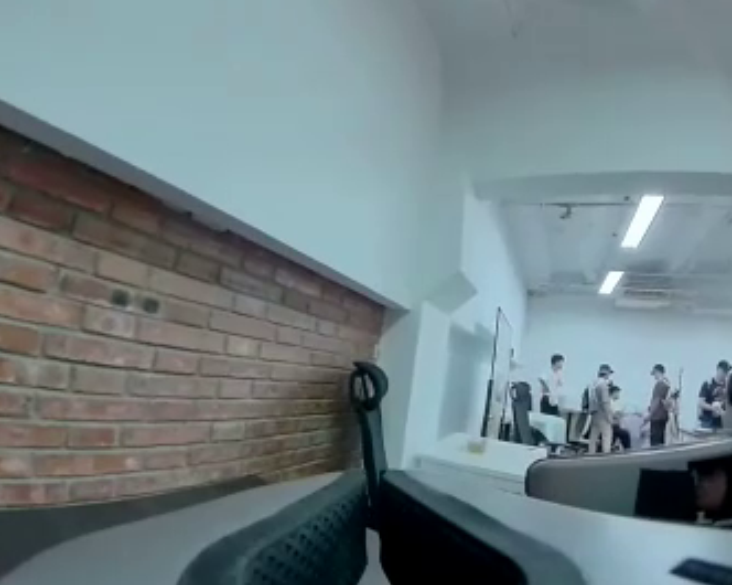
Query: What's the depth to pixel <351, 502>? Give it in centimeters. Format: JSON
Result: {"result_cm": 9}
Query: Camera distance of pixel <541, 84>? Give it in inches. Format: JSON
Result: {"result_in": 60}
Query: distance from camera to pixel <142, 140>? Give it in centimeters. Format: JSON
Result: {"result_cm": 51}
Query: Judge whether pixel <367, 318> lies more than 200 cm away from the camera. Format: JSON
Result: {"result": false}
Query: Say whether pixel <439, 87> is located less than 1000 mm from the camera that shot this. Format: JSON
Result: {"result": false}
